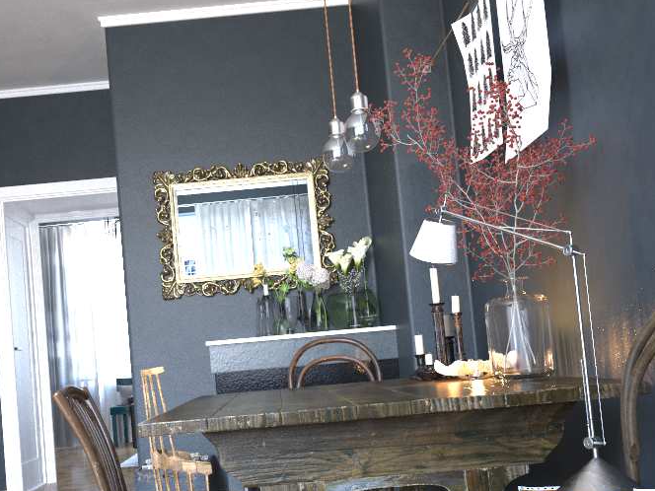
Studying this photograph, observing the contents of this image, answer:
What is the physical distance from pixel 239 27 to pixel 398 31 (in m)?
1.44

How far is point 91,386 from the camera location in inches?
418

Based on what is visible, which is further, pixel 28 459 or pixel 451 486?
pixel 28 459

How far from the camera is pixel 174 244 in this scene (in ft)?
16.9

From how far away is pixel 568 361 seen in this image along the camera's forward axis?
286 cm

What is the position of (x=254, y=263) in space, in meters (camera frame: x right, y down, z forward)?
(-0.43, 0.11, 5.05)

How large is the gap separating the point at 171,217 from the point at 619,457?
3.30m

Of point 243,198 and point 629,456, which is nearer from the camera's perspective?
point 629,456

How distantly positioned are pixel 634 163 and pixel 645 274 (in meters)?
0.28

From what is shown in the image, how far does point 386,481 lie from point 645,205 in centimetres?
93

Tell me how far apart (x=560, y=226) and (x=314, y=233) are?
250cm

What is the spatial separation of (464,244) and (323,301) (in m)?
1.04

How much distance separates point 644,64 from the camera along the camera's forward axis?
7.18 feet

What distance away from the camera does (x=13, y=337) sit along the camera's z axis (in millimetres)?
6187

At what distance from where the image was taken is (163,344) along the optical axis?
5.11 metres

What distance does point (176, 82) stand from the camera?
17.5ft

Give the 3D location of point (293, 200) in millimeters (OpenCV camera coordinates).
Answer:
(-205, -265, 5243)

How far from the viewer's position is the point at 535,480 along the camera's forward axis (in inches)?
131

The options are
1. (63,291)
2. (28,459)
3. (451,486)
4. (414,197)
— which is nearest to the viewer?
(451,486)

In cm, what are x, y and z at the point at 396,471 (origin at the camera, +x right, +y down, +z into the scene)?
(16, 53, 205)

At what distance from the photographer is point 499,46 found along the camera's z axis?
3.40m

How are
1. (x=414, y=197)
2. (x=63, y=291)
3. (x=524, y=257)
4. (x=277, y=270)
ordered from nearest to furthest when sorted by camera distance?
(x=524, y=257) → (x=414, y=197) → (x=277, y=270) → (x=63, y=291)
